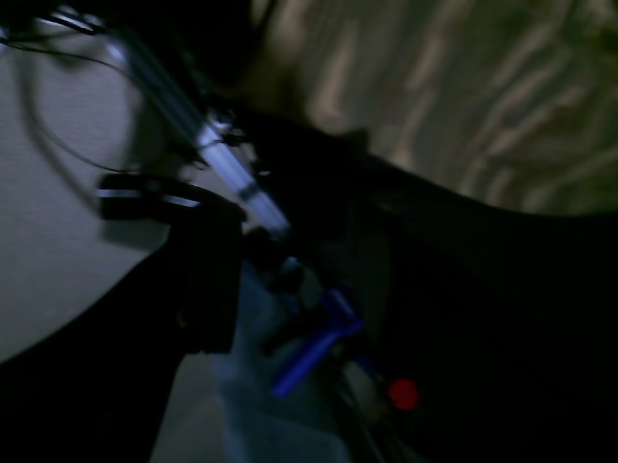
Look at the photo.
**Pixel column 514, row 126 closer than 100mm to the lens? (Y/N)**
N.

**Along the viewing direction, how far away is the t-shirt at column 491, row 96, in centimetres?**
17.2cm.

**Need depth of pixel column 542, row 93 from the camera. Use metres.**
0.179m.

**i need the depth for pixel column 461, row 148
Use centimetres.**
18.3cm.

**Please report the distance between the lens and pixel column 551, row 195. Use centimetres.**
22.8cm.

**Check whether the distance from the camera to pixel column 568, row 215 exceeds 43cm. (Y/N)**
N.

